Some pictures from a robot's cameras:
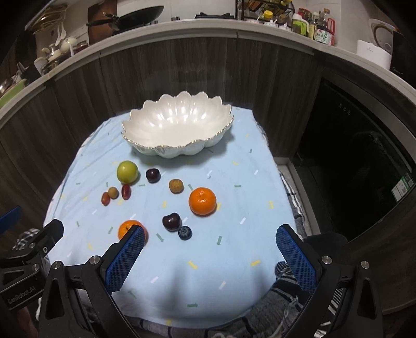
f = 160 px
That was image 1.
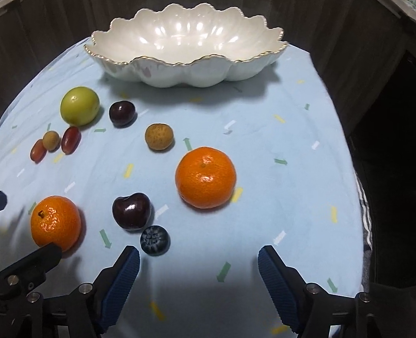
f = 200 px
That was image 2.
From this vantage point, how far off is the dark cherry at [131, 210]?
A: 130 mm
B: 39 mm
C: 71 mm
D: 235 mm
A: 130 mm
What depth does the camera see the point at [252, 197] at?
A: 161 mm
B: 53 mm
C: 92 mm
A: 161 mm
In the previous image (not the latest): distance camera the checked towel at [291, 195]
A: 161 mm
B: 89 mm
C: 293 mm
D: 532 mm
C: 293 mm
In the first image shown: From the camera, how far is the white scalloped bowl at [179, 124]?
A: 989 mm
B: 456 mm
B: 456 mm
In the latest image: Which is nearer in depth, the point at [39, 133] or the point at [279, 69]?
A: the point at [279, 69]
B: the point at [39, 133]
B: the point at [39, 133]
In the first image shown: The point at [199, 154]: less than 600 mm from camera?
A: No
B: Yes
B: Yes
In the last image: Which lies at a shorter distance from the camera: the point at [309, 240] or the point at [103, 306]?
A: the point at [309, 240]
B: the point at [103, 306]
B: the point at [103, 306]
